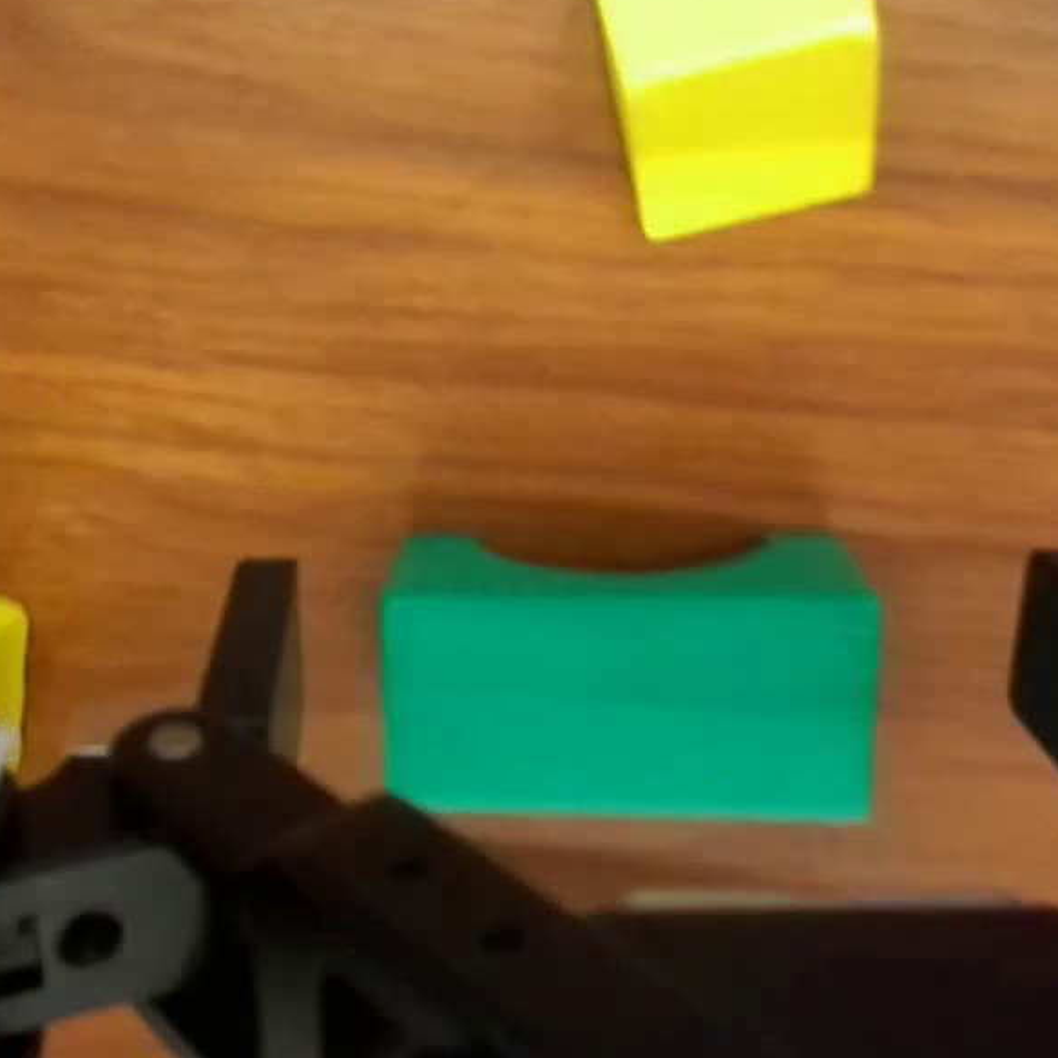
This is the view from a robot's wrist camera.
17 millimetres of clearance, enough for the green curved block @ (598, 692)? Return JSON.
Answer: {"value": false}
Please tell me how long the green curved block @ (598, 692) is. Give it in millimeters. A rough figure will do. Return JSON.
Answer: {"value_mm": 58}
